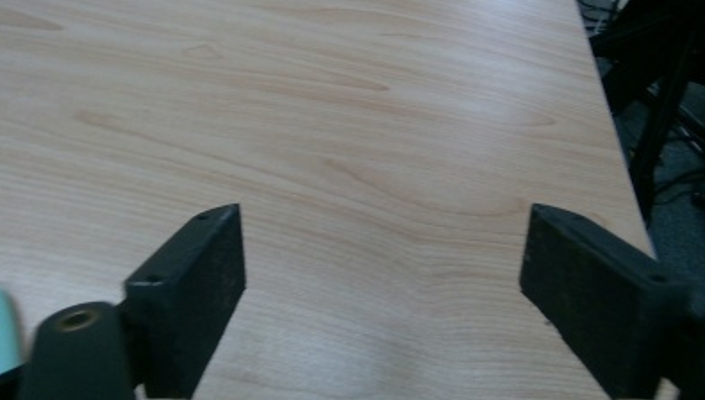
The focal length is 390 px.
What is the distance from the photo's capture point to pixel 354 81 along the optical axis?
21.3 centimetres

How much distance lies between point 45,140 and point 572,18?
1.088 ft

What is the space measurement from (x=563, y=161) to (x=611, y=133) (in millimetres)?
45

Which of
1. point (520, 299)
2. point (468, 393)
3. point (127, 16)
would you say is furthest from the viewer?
point (127, 16)

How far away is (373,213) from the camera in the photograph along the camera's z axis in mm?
172

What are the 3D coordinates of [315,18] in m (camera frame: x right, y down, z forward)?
(-0.023, -0.110, 0.235)

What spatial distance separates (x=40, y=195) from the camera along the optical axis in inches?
6.02

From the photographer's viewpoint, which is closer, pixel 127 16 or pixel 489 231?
pixel 489 231

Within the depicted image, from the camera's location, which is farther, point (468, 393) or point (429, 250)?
point (429, 250)

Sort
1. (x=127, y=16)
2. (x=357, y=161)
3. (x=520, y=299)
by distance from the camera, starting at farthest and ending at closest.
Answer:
1. (x=127, y=16)
2. (x=357, y=161)
3. (x=520, y=299)

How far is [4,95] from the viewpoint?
17.5 cm

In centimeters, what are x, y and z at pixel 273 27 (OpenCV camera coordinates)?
(-4.6, -10.1, 22.6)

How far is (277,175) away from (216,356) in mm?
78

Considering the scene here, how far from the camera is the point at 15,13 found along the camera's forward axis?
0.201 meters

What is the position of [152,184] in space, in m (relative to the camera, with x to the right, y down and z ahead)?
(-0.085, -0.006, 0.163)

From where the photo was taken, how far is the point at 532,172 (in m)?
0.198

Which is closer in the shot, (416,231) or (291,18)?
(416,231)

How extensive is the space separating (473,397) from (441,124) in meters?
0.130

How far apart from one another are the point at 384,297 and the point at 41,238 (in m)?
0.133

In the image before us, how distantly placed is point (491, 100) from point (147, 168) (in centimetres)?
18.2

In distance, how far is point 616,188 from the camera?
0.663ft

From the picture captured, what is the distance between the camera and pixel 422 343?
5.75 inches

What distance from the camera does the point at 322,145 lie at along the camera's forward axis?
186mm
